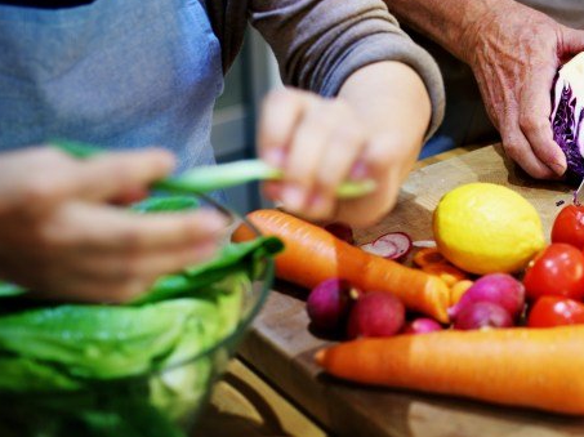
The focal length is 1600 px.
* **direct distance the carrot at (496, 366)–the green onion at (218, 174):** 251 millimetres
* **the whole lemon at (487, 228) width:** 67 millimetres
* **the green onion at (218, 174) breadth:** 15 millimetres
